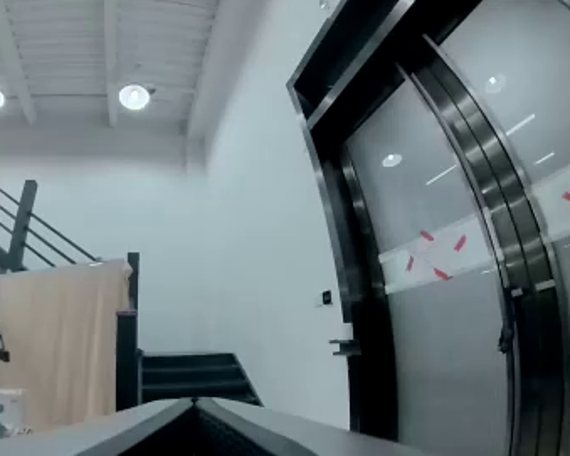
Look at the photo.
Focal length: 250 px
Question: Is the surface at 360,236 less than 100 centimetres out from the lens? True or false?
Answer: False.

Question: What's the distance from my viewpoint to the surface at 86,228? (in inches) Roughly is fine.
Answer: 134 inches.

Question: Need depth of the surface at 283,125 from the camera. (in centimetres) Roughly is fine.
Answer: 252 centimetres.

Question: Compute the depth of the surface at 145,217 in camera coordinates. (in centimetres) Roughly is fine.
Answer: 407 centimetres.

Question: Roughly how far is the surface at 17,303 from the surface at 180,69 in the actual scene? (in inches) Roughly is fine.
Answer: 188 inches.

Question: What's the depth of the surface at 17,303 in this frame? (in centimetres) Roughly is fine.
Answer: 142 centimetres.

